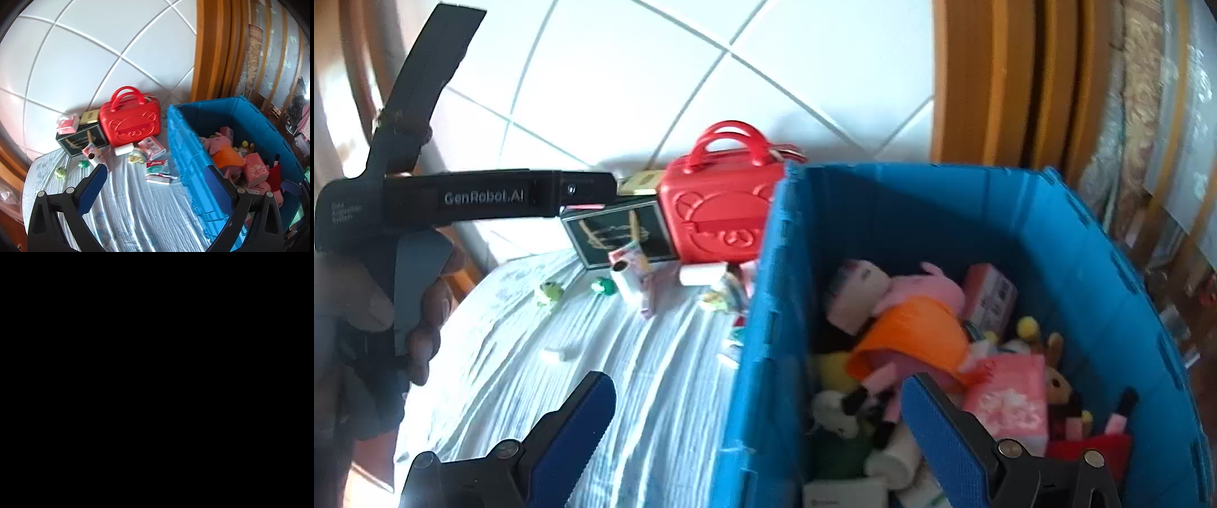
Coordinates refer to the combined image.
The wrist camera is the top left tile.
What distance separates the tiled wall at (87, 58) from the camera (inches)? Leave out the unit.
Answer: 16.6
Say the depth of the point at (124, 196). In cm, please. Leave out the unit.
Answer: 46.2
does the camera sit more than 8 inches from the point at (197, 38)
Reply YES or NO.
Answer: YES
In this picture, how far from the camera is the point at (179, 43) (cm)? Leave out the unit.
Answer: 55.3
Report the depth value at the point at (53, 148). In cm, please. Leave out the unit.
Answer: 62.9
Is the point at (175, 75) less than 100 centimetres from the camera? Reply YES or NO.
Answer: YES
